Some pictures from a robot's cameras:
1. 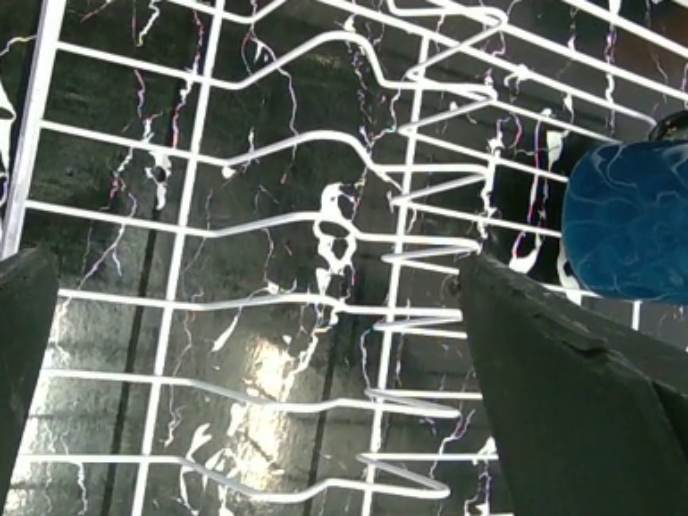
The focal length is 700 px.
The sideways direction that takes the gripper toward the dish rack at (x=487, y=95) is right.
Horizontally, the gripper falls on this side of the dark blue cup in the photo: left
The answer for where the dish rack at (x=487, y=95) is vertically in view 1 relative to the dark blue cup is up.
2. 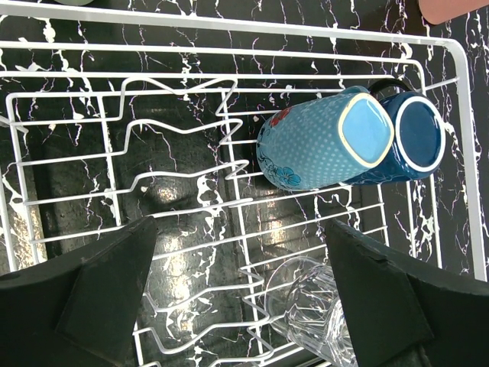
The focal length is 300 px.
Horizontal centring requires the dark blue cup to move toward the left.
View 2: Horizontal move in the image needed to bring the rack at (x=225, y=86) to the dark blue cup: right.
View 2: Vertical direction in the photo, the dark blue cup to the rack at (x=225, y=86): up.
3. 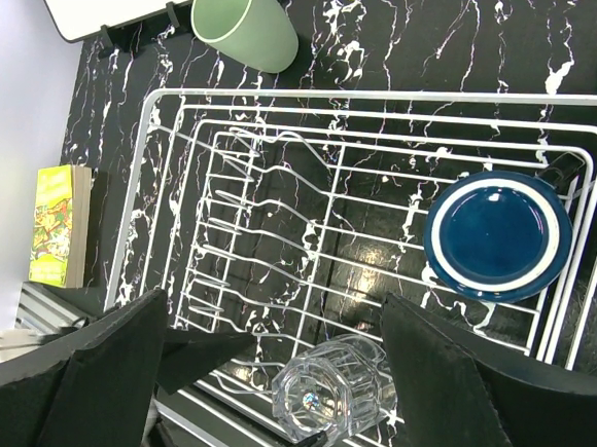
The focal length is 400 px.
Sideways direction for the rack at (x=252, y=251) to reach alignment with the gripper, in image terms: right.
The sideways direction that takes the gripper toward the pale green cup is left.
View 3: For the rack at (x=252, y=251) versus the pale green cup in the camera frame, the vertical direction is down.
